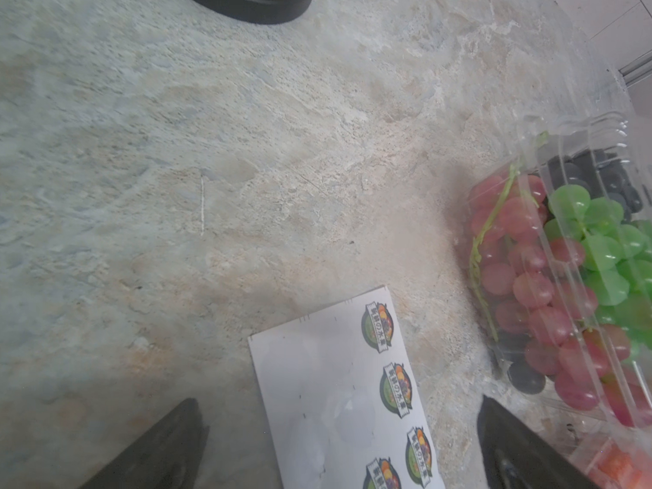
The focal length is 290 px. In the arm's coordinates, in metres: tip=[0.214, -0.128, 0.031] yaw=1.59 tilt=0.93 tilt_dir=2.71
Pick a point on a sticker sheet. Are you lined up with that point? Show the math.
Sticker sheet: at (311, 375)
Where the gripper would land if lowered straight down: (309, 397)
Error right in the picture ≈ 0.000 m
Error up in the picture ≈ 0.008 m
Picture right, in the arm's axes = (cos(yaw), sin(yaw)) = (cos(1.59), sin(1.59)) = (-0.019, 1.000)
Picture up, in the arm's axes = (-sin(yaw), cos(yaw)) = (-1.000, -0.019)
Move = error right × picture right + error up × picture up = 0.000 × (-0.019, 1.000) + 0.008 × (-1.000, -0.019) = (-0.008, 0.000) m
Goal = tip + move = (0.214, -0.128) + (-0.008, 0.000) = (0.206, -0.128) m
Length of the move = √((-0.008)² + 0.000²) = 0.008 m
Lined up (within 0.02 m)? 0.008 < 0.02, so yes
